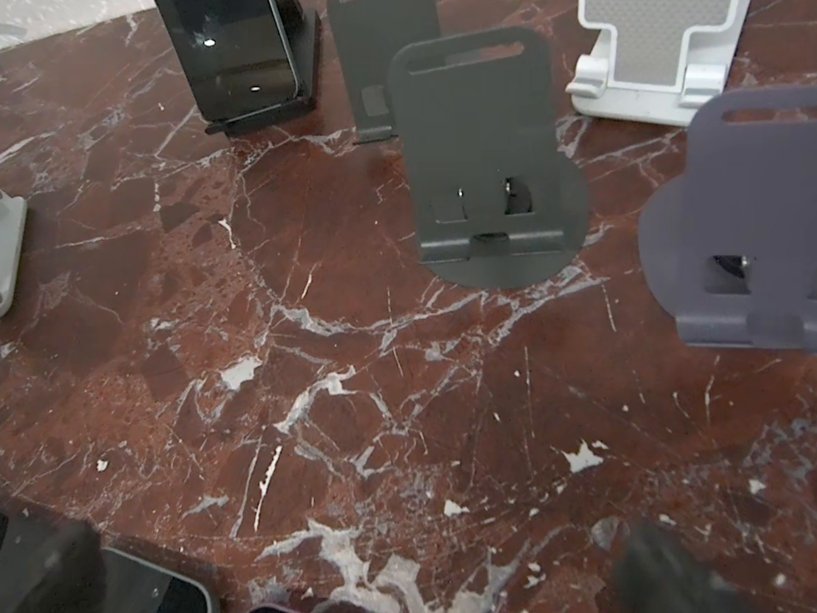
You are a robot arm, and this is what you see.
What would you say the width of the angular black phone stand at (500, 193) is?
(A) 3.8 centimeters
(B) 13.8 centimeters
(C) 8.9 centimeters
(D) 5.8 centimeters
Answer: (D)
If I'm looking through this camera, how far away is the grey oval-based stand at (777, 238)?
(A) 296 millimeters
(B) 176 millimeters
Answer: (B)
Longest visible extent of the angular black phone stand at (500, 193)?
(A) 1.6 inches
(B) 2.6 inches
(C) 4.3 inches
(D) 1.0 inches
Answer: (C)
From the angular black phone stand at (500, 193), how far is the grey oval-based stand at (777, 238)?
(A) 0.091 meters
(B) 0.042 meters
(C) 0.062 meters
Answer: (A)
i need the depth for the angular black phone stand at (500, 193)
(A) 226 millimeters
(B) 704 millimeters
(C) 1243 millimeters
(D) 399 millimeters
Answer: (A)
